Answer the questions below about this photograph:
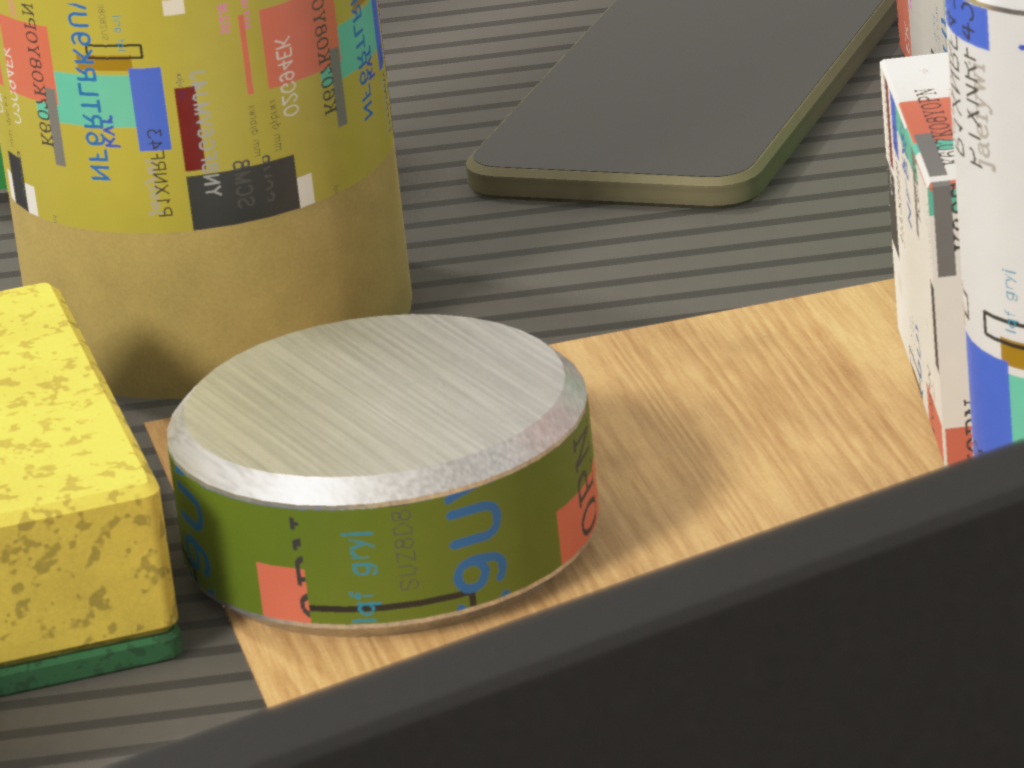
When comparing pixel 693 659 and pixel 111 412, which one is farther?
pixel 111 412

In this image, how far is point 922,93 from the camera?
95.8 cm

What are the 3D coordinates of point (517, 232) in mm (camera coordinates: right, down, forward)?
(1, -36, 1079)

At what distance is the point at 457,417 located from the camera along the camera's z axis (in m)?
0.903

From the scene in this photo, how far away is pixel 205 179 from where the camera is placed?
0.989 m

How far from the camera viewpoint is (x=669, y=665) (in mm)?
462

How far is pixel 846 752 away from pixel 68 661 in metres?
0.420

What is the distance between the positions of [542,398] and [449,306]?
139 millimetres

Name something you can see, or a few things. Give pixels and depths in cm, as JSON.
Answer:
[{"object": "can", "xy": [384, 475], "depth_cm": 88.3}]

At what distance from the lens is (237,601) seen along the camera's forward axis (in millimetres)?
903

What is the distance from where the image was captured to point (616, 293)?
104.0cm

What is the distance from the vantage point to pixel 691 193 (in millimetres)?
1079

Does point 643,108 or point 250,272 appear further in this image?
point 643,108

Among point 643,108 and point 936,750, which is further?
point 643,108

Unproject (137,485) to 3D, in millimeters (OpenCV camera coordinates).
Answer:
(-72, 20, 882)

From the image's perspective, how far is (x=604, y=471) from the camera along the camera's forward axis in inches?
37.61

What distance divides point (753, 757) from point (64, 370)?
47.2 cm

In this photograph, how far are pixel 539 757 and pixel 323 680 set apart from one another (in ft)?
1.394
